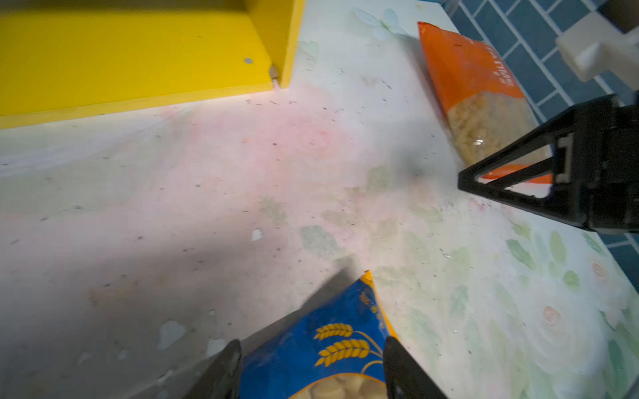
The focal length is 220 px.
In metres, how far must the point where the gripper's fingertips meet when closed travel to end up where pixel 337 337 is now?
0.084

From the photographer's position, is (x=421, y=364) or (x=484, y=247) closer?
(x=421, y=364)

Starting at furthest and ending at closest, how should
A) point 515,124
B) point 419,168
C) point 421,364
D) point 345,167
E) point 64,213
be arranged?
point 515,124 > point 419,168 > point 345,167 > point 421,364 > point 64,213

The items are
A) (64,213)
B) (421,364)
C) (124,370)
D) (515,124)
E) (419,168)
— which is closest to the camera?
(124,370)

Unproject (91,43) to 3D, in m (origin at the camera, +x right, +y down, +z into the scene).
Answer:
(-0.225, -0.169, 0.231)

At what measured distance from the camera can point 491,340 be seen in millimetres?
253

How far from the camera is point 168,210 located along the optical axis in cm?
20.7

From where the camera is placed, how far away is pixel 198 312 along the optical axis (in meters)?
0.186

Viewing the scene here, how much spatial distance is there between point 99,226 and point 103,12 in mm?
231

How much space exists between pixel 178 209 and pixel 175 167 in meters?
0.044

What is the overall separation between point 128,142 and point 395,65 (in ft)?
1.326

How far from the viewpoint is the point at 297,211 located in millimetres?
241

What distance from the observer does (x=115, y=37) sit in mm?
241

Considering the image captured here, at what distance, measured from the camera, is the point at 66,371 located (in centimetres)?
15.4

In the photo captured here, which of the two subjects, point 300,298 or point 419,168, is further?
point 419,168

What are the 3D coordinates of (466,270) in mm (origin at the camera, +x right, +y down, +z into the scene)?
(193, 61, 276)

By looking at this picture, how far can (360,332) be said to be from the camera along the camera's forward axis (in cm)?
17.0

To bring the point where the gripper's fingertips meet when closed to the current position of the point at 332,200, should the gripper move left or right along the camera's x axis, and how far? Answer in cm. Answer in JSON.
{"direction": "right", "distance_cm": 2.5}

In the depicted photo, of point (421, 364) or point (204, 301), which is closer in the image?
point (204, 301)

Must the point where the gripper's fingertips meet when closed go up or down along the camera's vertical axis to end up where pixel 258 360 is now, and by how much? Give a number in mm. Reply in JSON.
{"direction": "down", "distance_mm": 47}

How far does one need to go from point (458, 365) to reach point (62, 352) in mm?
342

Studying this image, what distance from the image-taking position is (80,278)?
0.174 m

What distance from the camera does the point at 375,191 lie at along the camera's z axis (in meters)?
0.279

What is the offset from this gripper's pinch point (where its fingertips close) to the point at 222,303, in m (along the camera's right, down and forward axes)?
(-0.075, 0.018, 0.099)

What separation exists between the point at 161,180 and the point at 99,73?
0.398 feet

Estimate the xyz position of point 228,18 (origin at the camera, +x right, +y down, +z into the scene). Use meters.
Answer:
(-0.109, -0.246, 0.295)

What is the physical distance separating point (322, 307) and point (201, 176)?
0.168m
